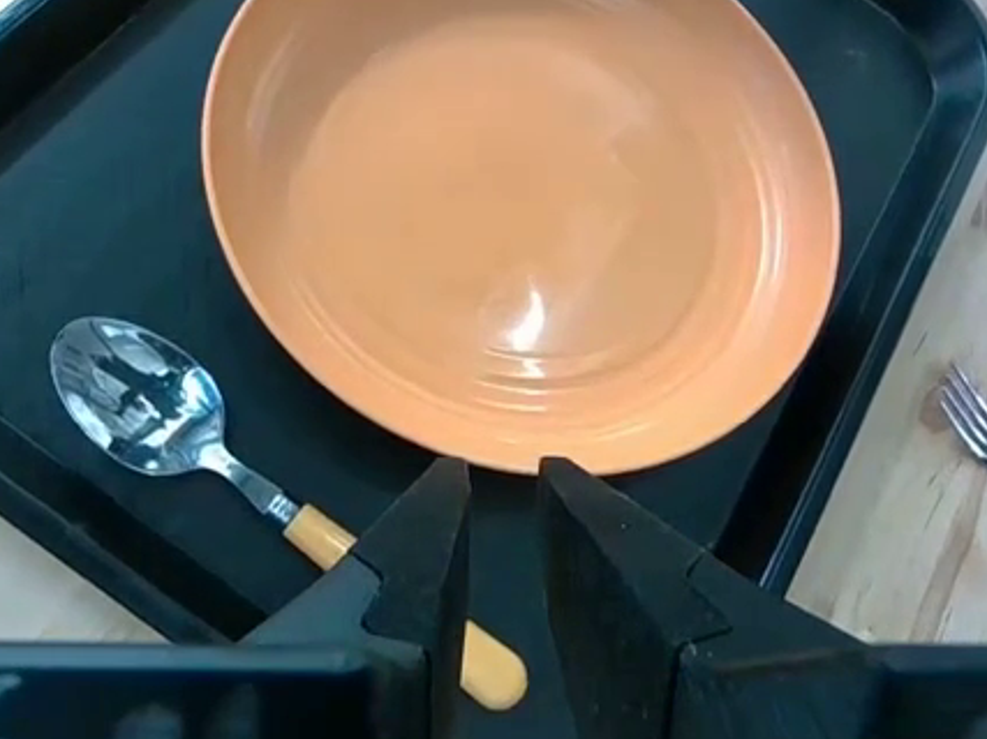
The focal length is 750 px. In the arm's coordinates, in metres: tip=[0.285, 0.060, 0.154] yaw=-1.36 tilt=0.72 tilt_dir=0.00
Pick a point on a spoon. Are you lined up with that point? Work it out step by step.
Spoon: pixel (132, 393)
Going straight down, the gripper lands at: (391, 579)
Gap right in the image ≈ -0.089 m
Gap up in the image ≈ 0.057 m
Image right, in the arm's axes = (cos(yaw), sin(yaw)) = (cos(-1.36), sin(-1.36)) = (0.209, -0.978)
Image up, in the arm's axes = (-sin(yaw), cos(yaw)) = (0.978, 0.209)
Move = gap right × image right + gap up × image up = -0.089 × (0.209, -0.978) + 0.057 × (0.978, 0.209) = (0.037, 0.099) m
Goal = tip + move = (0.285, 0.060) + (0.037, 0.099) = (0.322, 0.159) m
Length of the move = √(0.037² + 0.099²) = 0.106 m
Lined up (within 0.02 m)? 0.106 ≥ 0.02, so no
